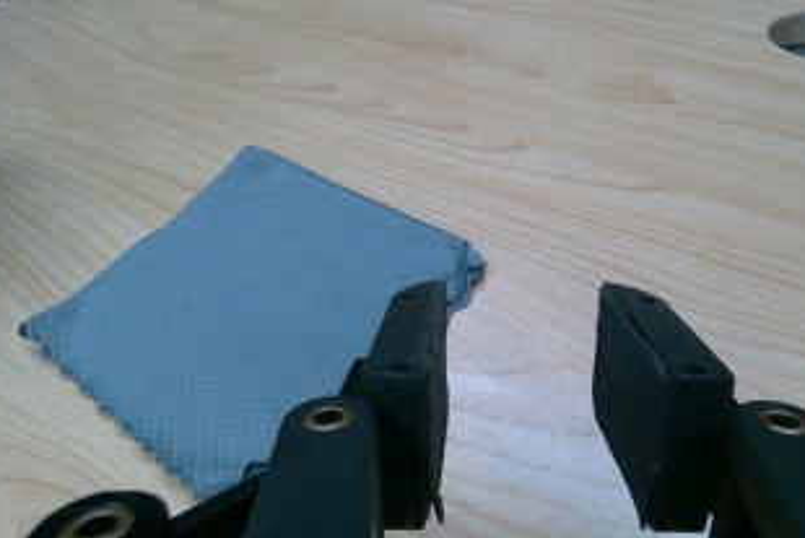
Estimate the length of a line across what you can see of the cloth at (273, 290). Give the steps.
Actual size ≈ 12.2 cm
Opposite edges: (112, 418), (381, 206)
Size in pixels = √((381 - 112)² + (418 - 206)²) = 342 px
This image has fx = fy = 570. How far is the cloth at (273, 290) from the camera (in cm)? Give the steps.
Depth = focal length × actual size / size in pixels = 570 × 12.2 / 342 = 20.3 cm
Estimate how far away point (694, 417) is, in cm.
7.5
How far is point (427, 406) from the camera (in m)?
0.075
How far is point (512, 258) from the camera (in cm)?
21.5
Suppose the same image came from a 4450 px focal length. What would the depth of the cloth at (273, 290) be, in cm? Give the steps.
Depth = focal length × actual size / size in pixels = 4450 × 12.2 / 342 = 158.7 cm
